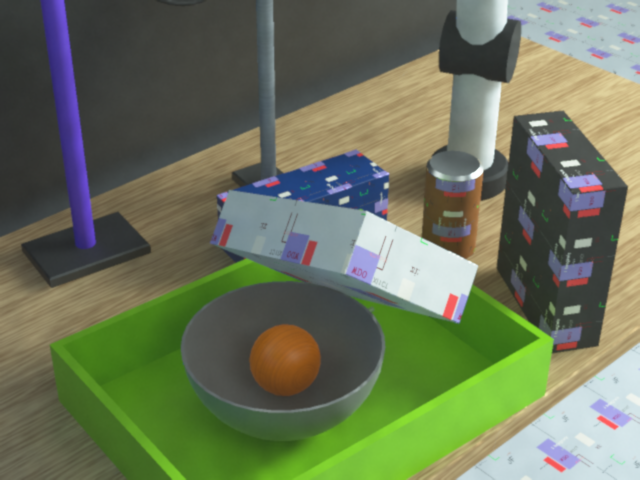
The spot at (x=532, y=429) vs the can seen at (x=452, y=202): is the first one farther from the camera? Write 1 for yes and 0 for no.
1
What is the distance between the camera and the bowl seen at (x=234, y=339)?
approx. 119cm
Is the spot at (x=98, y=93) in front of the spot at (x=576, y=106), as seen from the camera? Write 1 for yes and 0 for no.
1
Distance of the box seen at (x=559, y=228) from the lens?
approx. 116cm
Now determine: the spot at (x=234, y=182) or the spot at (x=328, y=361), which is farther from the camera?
the spot at (x=234, y=182)
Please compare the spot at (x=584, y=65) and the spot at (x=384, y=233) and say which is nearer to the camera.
the spot at (x=384, y=233)
